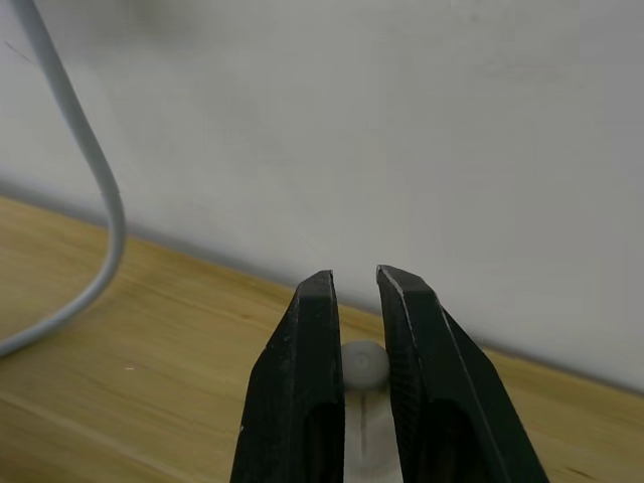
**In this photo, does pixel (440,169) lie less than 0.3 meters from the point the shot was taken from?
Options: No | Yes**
Yes

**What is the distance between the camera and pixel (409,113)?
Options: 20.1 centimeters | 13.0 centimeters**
13.0 centimeters

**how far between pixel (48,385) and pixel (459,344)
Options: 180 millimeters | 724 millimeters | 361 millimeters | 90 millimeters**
180 millimeters

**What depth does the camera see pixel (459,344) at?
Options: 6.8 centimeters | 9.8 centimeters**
6.8 centimeters

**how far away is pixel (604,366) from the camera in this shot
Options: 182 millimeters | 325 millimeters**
182 millimeters

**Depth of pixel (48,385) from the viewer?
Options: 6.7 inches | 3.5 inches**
6.7 inches

